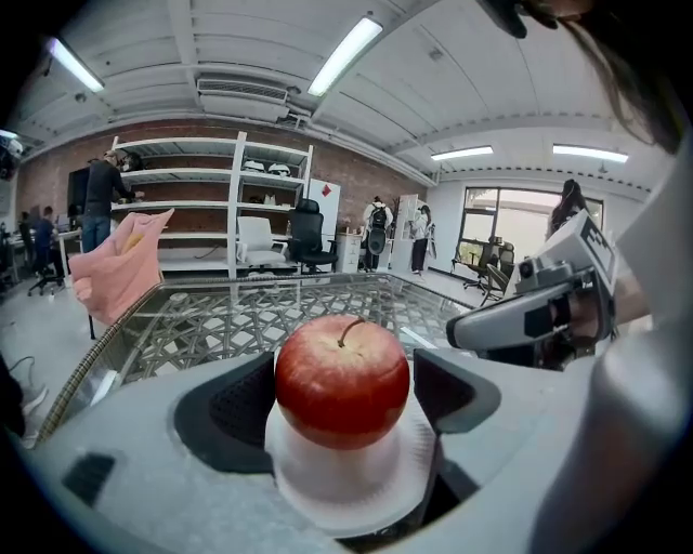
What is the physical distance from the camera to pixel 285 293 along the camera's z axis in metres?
0.30

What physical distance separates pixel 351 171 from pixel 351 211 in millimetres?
868

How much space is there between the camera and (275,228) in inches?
104.50

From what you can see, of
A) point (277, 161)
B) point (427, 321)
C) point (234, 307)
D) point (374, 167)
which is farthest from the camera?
point (374, 167)

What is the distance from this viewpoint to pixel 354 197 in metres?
3.33

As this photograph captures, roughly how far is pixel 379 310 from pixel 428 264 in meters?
5.04

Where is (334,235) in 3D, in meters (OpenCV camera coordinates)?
(-0.229, -0.647, 2.681)

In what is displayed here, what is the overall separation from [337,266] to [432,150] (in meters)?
3.36

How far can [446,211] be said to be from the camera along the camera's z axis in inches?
163.32

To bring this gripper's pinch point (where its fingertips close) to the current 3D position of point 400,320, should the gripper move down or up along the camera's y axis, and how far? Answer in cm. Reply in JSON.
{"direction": "down", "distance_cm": 3.0}

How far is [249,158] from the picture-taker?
2.06m

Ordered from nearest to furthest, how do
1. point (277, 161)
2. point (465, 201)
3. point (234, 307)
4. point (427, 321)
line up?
1. point (234, 307)
2. point (427, 321)
3. point (277, 161)
4. point (465, 201)

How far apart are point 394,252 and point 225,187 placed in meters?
3.96

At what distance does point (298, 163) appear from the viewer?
7.881 ft

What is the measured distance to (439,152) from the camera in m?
2.86

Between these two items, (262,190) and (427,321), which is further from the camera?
(262,190)

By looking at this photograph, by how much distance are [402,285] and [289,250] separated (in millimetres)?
1654

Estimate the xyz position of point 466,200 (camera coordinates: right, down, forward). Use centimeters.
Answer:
(332.2, -205.8, 376.5)

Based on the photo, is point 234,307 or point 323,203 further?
point 323,203

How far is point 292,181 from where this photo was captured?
206.3 cm

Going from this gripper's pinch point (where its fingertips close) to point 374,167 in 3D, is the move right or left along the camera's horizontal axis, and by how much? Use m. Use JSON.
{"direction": "right", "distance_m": 0.604}

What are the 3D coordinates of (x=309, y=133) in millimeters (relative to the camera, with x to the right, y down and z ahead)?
(-688, -2513, 2344)

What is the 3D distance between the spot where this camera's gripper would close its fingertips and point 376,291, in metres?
0.29

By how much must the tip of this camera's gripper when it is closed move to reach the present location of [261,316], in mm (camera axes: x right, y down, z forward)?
(-137, 11, 114)

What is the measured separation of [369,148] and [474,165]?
2671mm

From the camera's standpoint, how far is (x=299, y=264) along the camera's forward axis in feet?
7.79
